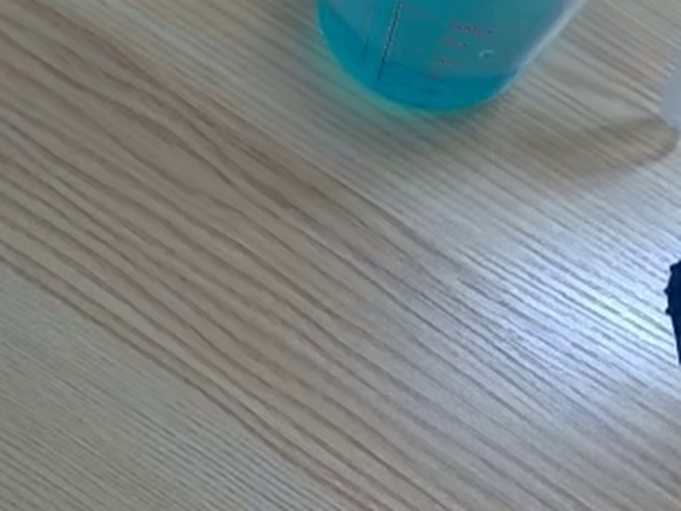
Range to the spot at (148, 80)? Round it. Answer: 28 centimeters
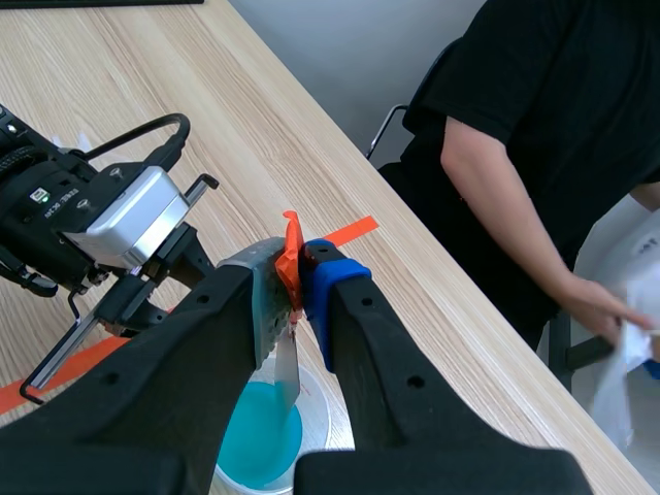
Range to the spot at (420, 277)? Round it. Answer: 51 centimeters
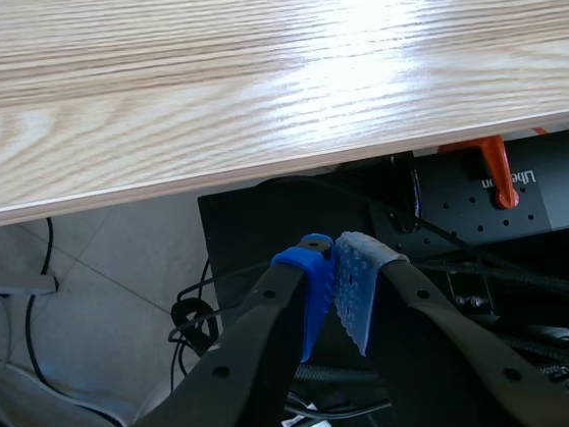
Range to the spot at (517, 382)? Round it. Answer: 6 centimeters
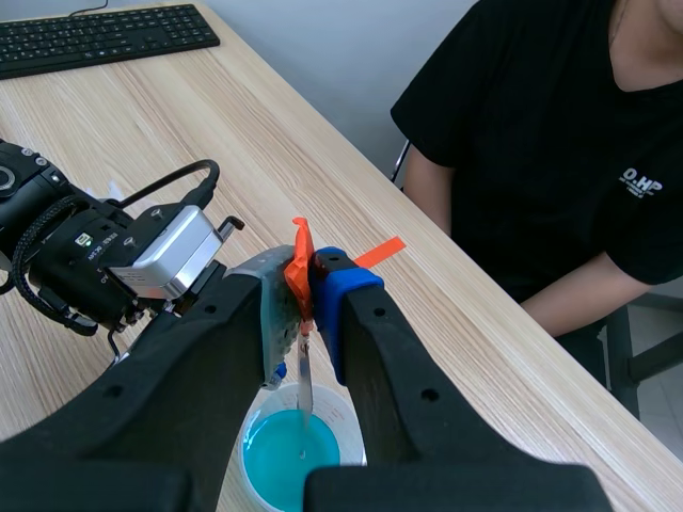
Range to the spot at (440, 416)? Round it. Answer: 6 centimeters
